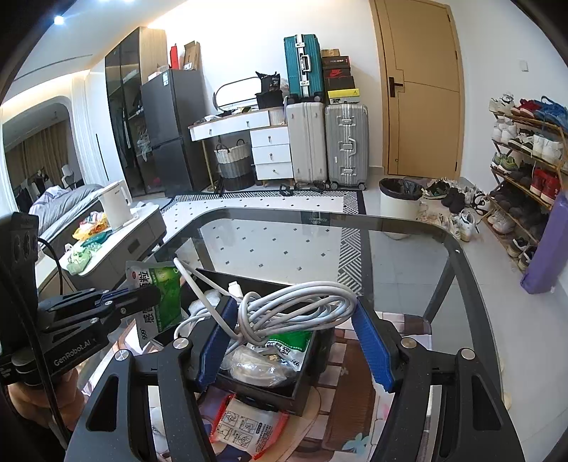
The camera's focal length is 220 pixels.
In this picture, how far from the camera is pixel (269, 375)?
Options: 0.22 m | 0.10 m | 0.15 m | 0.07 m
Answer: 0.15 m
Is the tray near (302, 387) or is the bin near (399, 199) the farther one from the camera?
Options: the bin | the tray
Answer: the bin
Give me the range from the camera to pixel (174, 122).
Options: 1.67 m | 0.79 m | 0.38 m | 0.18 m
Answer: 1.67 m
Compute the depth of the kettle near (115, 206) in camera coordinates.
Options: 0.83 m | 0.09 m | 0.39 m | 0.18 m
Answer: 0.83 m
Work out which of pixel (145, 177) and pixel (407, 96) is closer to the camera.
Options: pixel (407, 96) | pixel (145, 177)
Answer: pixel (407, 96)
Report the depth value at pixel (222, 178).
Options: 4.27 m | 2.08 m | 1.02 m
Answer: 2.08 m
